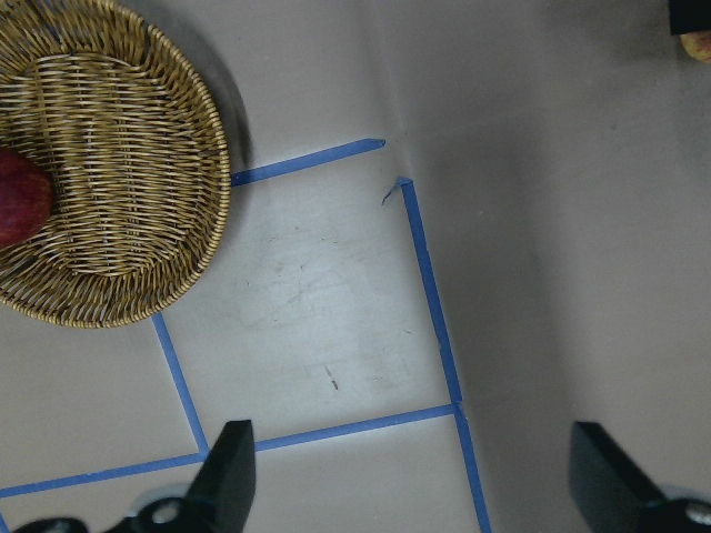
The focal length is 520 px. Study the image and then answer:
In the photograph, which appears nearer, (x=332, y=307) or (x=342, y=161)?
(x=342, y=161)

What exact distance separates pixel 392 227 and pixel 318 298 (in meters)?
0.087

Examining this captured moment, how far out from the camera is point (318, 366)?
451 mm

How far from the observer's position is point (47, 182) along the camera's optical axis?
395 mm

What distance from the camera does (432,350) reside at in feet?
1.443

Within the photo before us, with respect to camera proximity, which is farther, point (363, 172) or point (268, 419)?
point (268, 419)

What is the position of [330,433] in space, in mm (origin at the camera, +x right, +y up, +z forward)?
(-31, -151, 467)

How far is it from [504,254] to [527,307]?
0.159ft

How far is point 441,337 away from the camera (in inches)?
17.18

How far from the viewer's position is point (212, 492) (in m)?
0.106

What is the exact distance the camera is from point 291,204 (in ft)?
1.364

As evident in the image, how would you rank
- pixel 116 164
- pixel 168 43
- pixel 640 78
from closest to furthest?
1. pixel 168 43
2. pixel 640 78
3. pixel 116 164

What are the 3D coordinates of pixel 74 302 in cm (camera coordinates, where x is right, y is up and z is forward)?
(-23.6, -3.0, 42.0)

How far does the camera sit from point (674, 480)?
0.456 meters

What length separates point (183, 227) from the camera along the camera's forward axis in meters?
0.417

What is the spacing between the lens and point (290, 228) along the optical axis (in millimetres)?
421

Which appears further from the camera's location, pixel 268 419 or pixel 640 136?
pixel 268 419

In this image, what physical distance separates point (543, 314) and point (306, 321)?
0.198 meters

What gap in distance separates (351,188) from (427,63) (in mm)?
108

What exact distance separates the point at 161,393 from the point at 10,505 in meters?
0.215

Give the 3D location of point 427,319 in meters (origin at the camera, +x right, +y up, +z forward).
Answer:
(0.052, -0.044, 0.433)

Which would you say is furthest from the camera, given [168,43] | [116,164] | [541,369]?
[541,369]

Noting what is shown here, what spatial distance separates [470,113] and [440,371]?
21.2 centimetres
